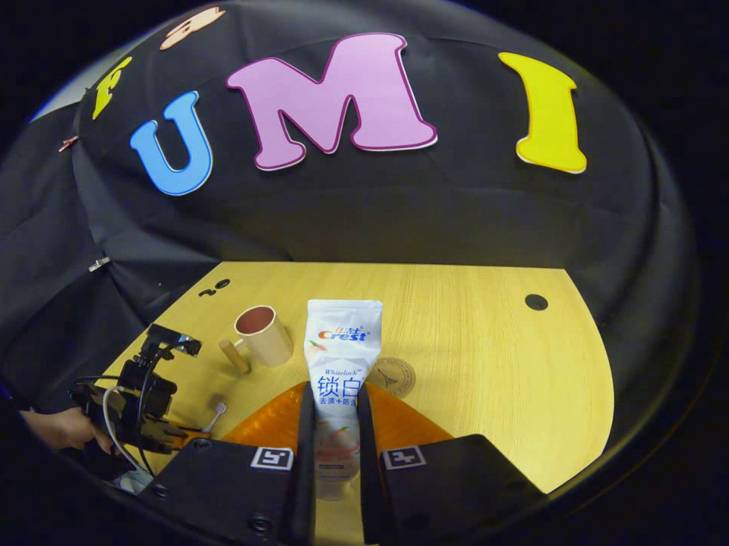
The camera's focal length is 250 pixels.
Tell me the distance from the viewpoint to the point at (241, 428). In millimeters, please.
74 millimeters
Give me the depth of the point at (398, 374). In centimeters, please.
34.4 centimeters
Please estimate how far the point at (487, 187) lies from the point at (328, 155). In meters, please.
0.322 meters
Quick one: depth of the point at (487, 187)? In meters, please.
0.418 meters
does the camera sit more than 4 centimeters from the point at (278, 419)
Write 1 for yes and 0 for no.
1
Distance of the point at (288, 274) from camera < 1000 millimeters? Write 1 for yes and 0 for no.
1
